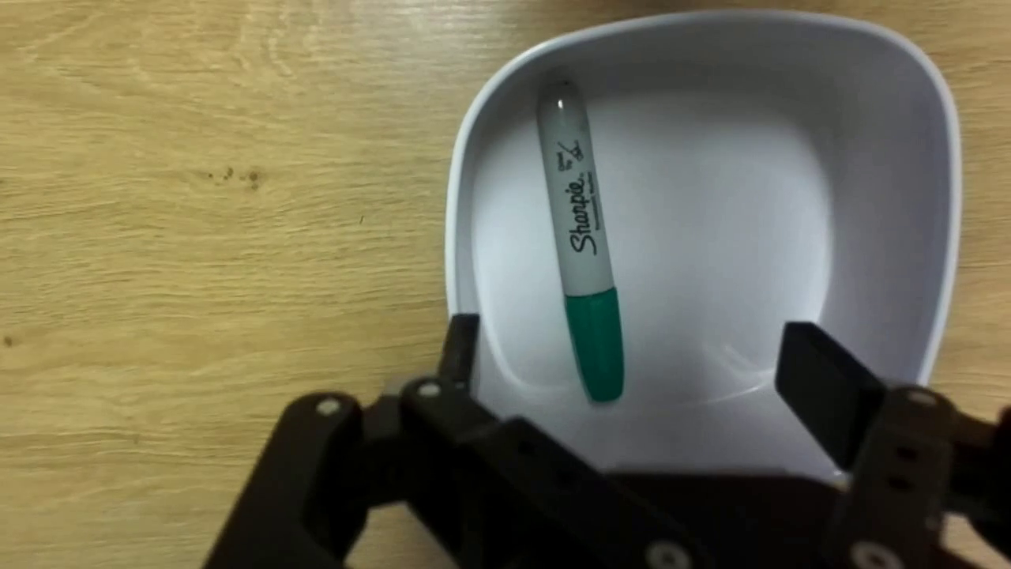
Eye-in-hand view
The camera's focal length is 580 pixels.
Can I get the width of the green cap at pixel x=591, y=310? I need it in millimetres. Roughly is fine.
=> Best guess: 22 mm.
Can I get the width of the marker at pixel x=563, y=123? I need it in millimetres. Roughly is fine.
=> Best guess: 22 mm.
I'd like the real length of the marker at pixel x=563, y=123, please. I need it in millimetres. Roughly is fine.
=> 147 mm end to end.
